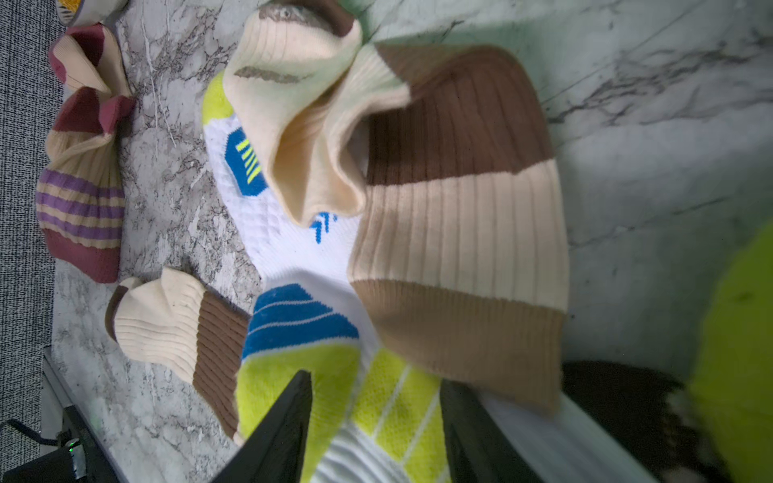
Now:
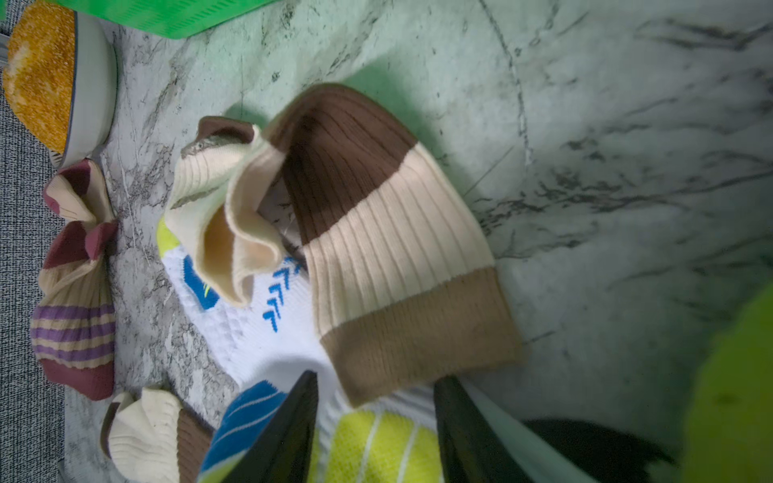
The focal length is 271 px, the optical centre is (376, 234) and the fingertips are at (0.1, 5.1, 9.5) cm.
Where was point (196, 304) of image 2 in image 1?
[234, 186]
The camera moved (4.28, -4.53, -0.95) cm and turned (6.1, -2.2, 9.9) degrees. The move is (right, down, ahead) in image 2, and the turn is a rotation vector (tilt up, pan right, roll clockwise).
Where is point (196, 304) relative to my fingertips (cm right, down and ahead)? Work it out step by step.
In image 1: (234, 186)
Lens distortion: small, but non-square pixels can throw off triangulation
Depth by eye ≈ 17.6 cm
Right of the camera ≈ -11.7 cm
Down from the camera ≈ 4.3 cm
Offset = (right, down, depth) − fingertips = (-11.7, 4.3, 17.6) − (0.1, 5.1, 9.5) = (-11.8, -0.8, 8.1) cm
Is that point where the fingertips would close? no
